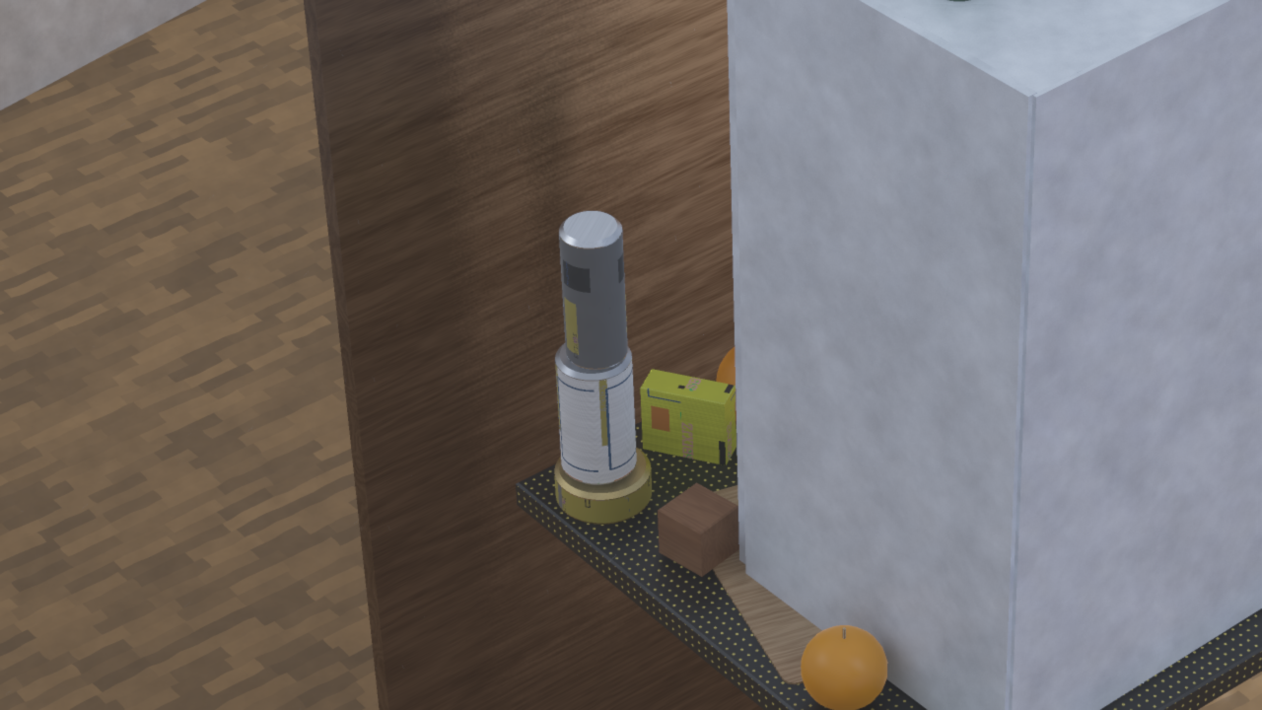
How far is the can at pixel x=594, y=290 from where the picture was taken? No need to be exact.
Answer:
2.9 m
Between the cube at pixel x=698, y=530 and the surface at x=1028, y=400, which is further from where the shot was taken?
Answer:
The cube at pixel x=698, y=530
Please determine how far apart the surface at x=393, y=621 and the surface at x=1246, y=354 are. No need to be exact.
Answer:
1.1 m
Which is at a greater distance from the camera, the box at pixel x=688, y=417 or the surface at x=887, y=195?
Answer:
The box at pixel x=688, y=417
